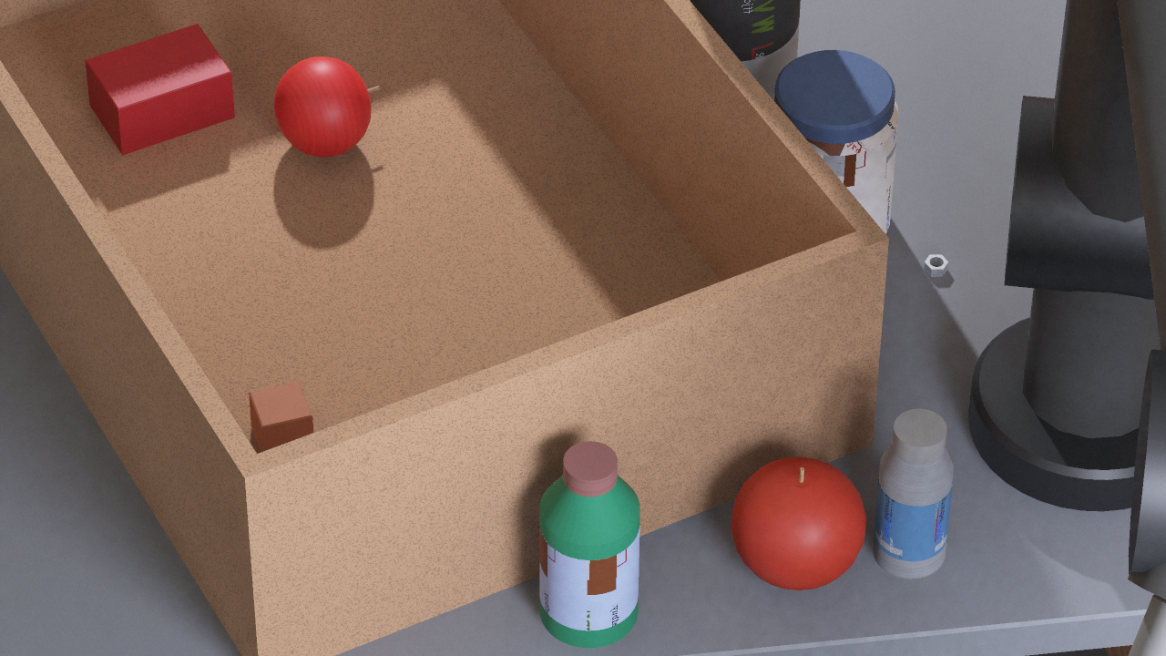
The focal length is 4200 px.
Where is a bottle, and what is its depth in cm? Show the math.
Pixel: (914, 497)
Opposite edges: (877, 490), (950, 496)
Size in the image = √((950 − 877)² + (496 − 490)²) = 73 px
True size ≈ 4.1 cm
Depth = focal length × true size ÷ size in the image = 4200 × 4.1 ÷ 73 = 235.9 cm
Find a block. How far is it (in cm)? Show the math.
Pixel: (280, 415)
Opposite edges: (252, 423), (307, 403)
Size in the image = √((307 − 252)² + (423 − 403)²) = 59 px
True size ≈ 3.5 cm
Depth = focal length × true size ÷ size in the image = 4200 × 3.5 ÷ 59 = 249.2 cm
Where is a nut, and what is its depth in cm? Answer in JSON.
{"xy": [935, 261], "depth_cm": 260.4}
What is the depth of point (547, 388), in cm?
231.6
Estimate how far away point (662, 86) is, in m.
2.569
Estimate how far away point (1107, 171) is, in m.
2.292
